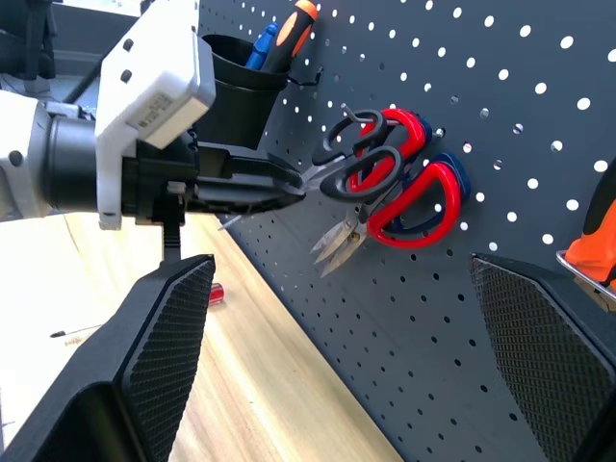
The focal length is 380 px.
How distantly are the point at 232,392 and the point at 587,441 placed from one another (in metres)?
0.37

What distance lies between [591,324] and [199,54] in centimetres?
15.2

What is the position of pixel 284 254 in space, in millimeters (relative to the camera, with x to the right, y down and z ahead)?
(-25, 29, 479)

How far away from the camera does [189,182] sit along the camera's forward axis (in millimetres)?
202

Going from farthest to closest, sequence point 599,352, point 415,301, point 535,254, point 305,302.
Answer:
point 305,302 → point 415,301 → point 535,254 → point 599,352

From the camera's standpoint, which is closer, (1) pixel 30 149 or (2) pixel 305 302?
(1) pixel 30 149

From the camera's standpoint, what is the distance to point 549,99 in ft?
0.66

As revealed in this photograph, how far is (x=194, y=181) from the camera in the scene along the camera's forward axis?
0.21 meters

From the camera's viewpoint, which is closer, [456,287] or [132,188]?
[132,188]

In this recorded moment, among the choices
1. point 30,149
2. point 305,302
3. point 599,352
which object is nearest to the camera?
point 599,352

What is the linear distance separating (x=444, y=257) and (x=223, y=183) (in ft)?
0.54

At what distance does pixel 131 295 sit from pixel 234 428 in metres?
0.33

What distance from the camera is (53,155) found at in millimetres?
174

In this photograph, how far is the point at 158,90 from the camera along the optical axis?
144 mm

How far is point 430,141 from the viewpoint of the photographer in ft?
0.85

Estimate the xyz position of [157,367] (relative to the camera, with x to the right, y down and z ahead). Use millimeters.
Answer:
(-27, 24, 68)

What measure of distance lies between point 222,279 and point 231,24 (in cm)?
32.0

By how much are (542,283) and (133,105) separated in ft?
0.49

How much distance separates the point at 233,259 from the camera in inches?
21.49

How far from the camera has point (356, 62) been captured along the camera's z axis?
305mm

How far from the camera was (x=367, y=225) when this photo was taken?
11.87 inches

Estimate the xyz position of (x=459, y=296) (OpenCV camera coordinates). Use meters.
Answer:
(0.112, 0.047, 0.273)

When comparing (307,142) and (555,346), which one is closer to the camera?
(555,346)
